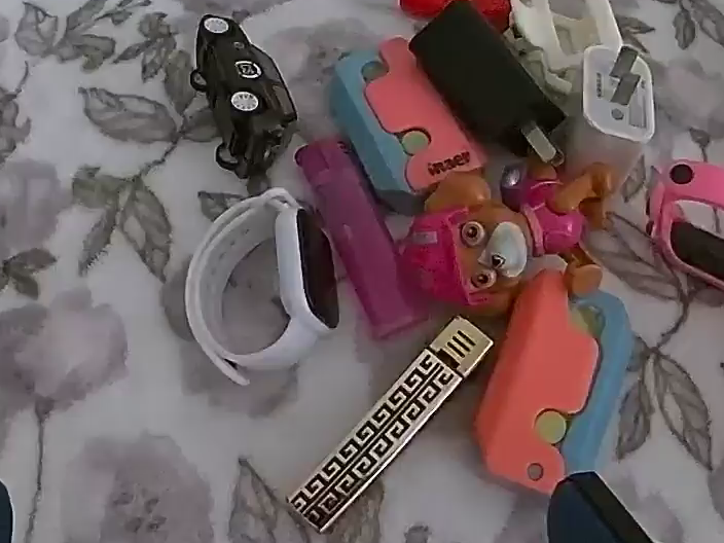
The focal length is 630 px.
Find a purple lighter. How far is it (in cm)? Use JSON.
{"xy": [345, 200], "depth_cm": 22.7}
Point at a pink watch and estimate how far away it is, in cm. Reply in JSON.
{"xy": [717, 260], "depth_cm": 19.3}
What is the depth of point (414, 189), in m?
0.213
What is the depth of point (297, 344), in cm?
20.2
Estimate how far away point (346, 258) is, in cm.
22.1
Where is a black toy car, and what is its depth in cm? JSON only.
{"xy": [254, 111], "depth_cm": 22.1}
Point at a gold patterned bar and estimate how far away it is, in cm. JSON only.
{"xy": [460, 349], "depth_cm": 19.0}
